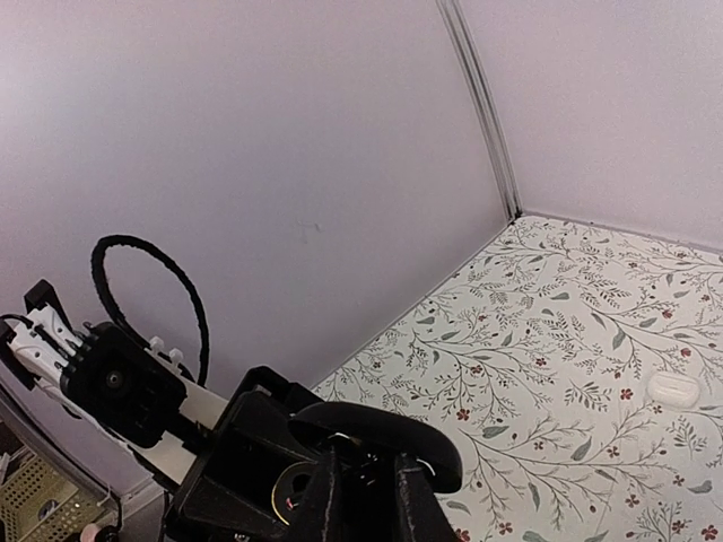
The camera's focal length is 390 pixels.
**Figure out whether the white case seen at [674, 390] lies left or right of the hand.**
right

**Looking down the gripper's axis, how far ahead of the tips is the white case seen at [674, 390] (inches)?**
6.9

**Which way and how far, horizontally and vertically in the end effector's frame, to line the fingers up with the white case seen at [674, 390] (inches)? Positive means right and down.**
(14.3, 7.2)

